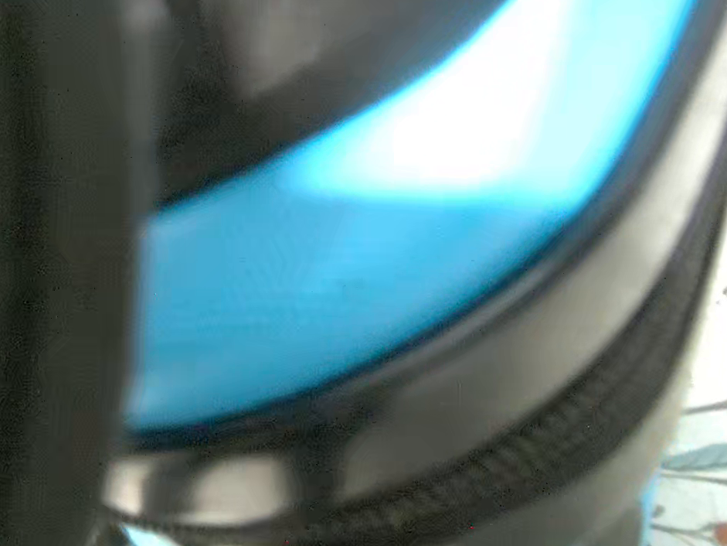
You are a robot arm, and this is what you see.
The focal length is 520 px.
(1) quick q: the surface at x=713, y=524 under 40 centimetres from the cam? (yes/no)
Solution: Yes.
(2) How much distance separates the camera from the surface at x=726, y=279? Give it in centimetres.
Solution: 23.7 centimetres.
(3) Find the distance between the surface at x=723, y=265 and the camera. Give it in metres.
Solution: 0.242 metres.
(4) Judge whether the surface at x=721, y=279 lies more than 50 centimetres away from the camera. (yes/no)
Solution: No.
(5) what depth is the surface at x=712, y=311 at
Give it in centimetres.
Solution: 22.7 centimetres.
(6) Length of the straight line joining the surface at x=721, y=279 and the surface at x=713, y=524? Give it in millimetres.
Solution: 93 millimetres.
